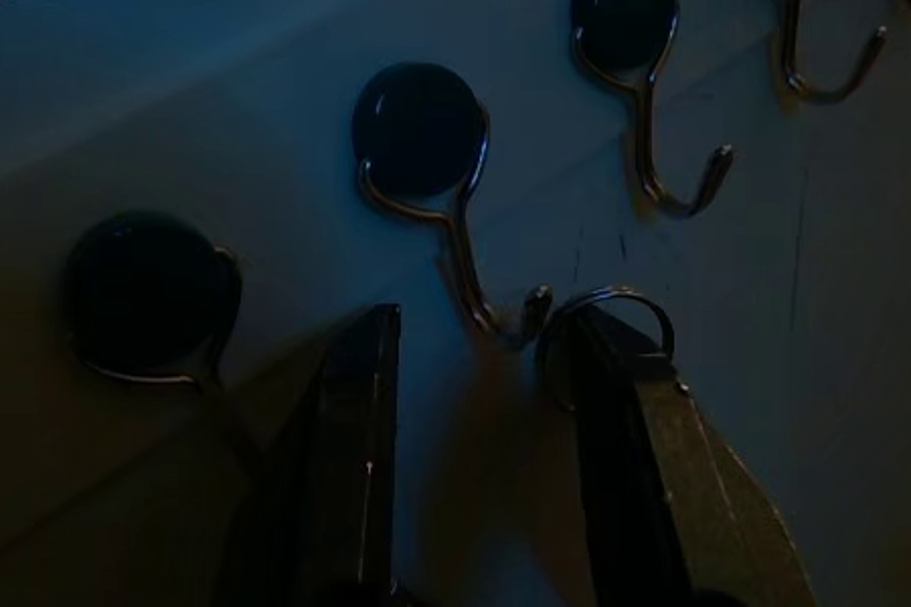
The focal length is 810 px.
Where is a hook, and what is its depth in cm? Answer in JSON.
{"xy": [420, 128], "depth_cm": 10.8}
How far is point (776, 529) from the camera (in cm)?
7.2
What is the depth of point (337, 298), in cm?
10.8
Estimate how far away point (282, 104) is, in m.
0.102
